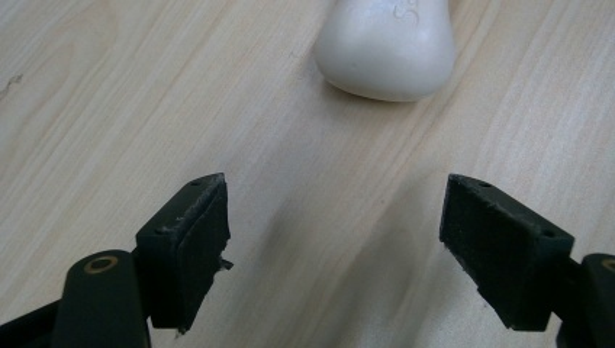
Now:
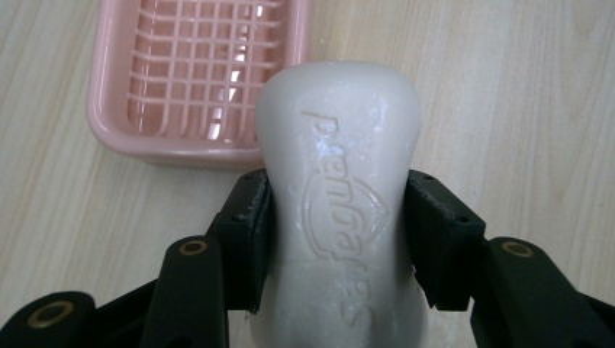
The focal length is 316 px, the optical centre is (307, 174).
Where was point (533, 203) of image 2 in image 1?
out of view
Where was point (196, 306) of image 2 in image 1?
on the gripper
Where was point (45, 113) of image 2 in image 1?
out of view
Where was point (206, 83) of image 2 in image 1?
out of view
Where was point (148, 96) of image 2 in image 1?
out of view
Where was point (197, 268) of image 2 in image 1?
on the gripper
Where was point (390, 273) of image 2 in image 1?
moved
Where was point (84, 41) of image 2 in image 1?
out of view
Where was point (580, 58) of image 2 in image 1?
out of view
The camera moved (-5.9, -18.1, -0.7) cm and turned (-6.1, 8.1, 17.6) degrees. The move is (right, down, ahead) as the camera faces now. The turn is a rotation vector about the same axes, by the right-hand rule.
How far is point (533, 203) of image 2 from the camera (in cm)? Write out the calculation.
Match in image 1: out of view, so can't triangulate
Depth ≈ 15.1 cm
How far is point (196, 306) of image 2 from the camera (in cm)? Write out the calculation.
Match in image 1: it moves with the camera, so can't triangulate
Depth ≈ 5.1 cm
